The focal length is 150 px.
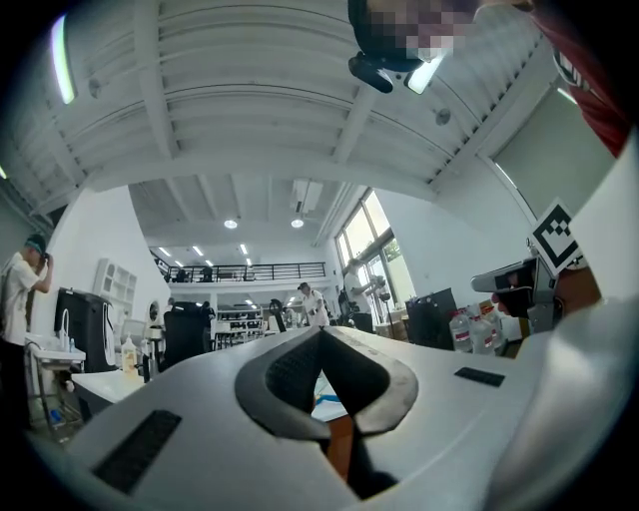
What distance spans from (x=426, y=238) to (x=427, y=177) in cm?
112.4

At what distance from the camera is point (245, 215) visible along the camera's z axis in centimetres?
656.7

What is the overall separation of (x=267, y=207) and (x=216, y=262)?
3.678 meters

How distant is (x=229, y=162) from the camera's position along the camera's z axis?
1.264 metres

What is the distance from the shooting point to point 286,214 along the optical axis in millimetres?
6773

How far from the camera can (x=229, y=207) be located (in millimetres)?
6013

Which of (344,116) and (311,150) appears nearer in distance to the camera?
(344,116)

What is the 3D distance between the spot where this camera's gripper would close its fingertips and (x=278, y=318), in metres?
1.708

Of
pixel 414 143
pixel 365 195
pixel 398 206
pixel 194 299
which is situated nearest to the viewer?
pixel 414 143

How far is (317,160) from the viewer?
1544 millimetres

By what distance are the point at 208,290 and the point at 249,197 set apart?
14.307 feet

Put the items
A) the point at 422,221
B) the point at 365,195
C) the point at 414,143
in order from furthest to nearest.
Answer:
the point at 365,195 > the point at 422,221 > the point at 414,143

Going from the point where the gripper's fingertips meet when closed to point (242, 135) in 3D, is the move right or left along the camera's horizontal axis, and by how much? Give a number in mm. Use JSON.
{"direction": "left", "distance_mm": 811}

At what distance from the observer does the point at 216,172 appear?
1313 millimetres

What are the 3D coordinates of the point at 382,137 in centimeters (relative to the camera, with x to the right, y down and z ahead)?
(76.8, -140.6, 147.1)

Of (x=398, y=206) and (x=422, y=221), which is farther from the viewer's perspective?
(x=398, y=206)

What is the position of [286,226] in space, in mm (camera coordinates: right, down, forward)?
(-1656, -1403, 7428)

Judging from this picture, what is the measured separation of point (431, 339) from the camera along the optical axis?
169.5 centimetres

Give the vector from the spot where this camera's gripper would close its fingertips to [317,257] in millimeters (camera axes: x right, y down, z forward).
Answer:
(-110, 159, 7607)

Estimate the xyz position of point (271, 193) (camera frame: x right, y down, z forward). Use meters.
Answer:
(-1.903, -2.421, 5.621)

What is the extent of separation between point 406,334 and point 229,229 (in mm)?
7817

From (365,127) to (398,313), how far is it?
11.122 feet

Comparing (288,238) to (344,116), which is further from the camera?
(288,238)

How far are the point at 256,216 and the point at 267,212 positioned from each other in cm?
60.1

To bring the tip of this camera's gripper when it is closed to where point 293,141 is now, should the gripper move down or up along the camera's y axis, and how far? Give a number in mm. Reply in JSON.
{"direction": "up", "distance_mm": 1307}

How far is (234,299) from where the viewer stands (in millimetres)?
6404

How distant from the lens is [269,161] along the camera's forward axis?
1373 mm
